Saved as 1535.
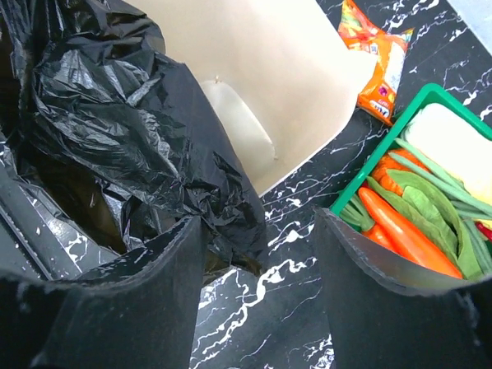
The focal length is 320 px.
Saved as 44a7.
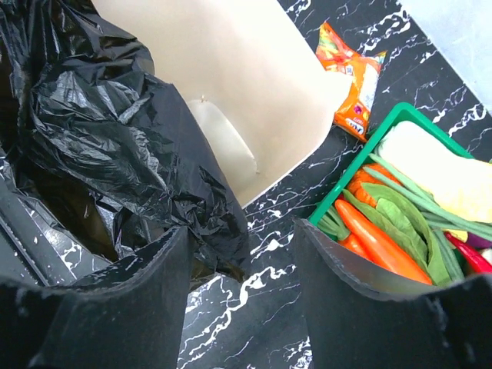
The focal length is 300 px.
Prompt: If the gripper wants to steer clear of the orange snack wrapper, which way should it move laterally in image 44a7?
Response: left

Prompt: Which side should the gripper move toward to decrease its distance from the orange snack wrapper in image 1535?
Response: right

